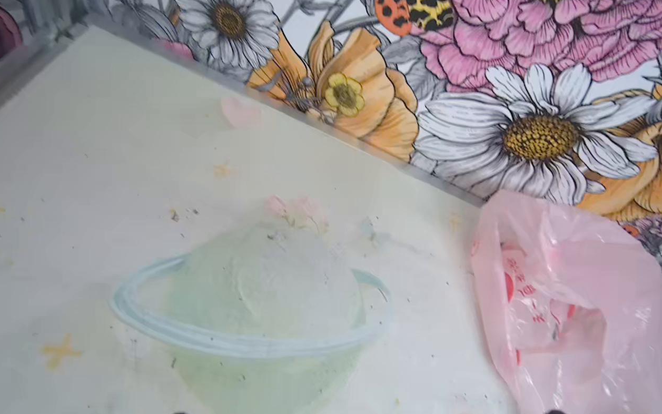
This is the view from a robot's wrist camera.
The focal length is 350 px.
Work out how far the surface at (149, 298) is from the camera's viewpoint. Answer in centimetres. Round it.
33 centimetres
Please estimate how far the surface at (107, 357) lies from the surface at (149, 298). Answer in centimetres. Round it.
5 centimetres
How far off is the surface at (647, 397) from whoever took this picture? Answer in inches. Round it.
14 inches
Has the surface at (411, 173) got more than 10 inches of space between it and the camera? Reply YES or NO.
YES
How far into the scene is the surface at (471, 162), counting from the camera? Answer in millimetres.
557 millimetres
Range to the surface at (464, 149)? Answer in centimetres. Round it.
54 centimetres
